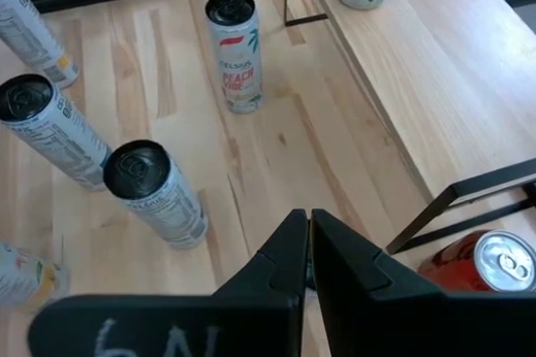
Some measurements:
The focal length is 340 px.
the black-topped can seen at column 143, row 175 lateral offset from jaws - Left by 12.3 cm.
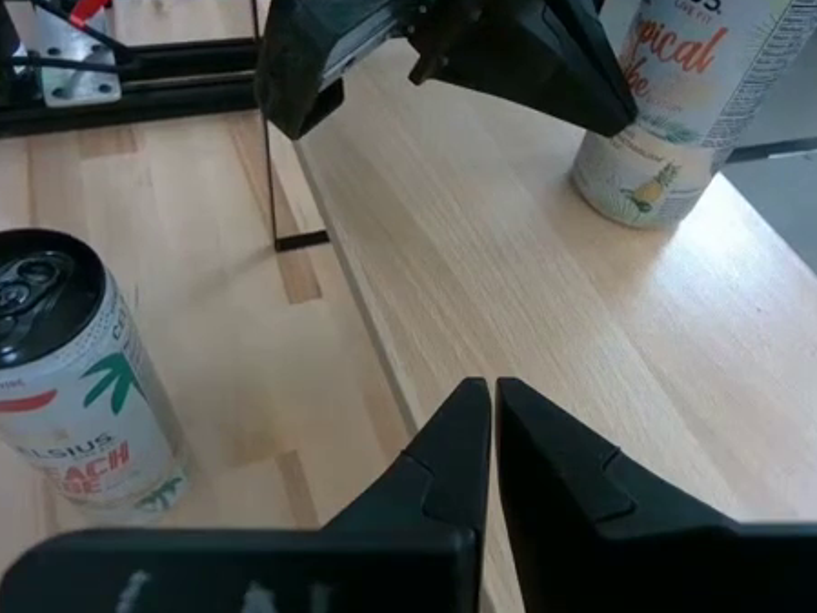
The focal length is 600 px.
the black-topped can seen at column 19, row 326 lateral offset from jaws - Left by 14.1 cm.
